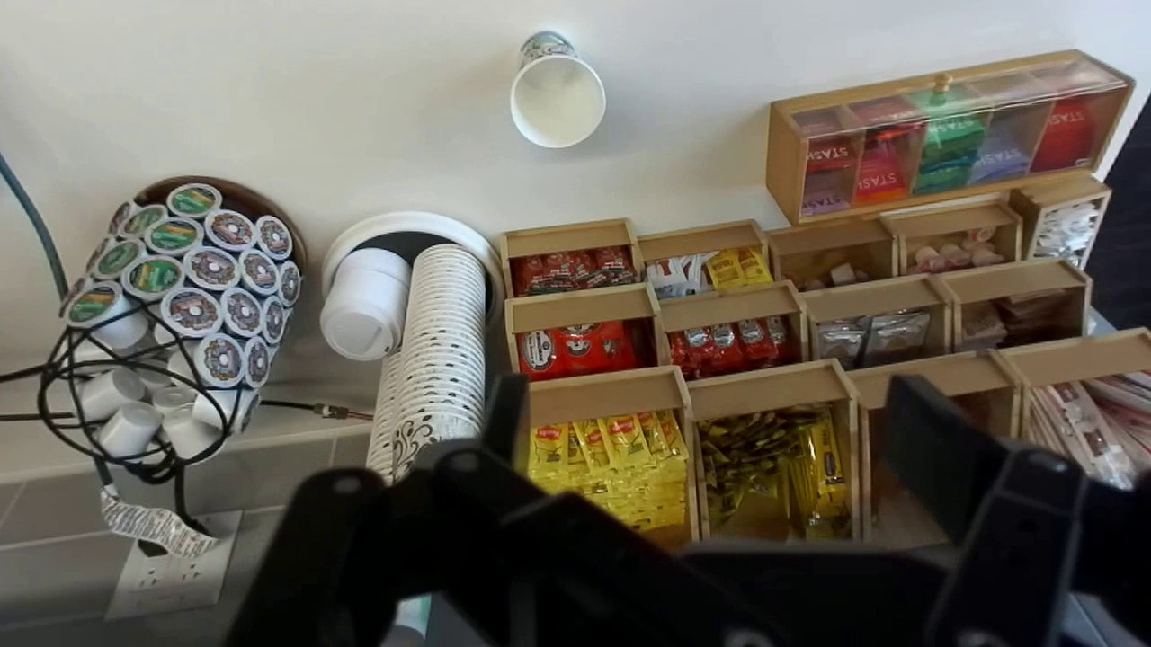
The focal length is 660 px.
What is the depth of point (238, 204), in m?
0.71
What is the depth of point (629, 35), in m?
0.68
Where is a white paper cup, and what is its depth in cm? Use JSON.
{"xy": [557, 86], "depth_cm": 59.7}
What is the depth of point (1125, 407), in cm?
65.4
